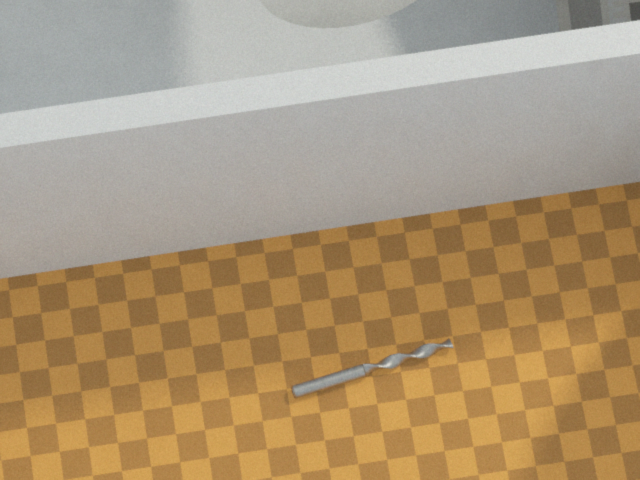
Find the real distance, not the image one, between point x=62, y=233 and point x=630, y=76. Tell me briefly.
That's roughly 19.1 centimetres.
How far is point x=630, y=76 from where the picture was taken? Tell me briefly.
Maybe 77.6 centimetres.
What's the range from the camera to point x=398, y=3? Tell me briefly.
78.0 centimetres.
Straight-line distance, point x=441, y=122 to point x=262, y=190? Tell me briefly.
My estimate is 6.7 centimetres.
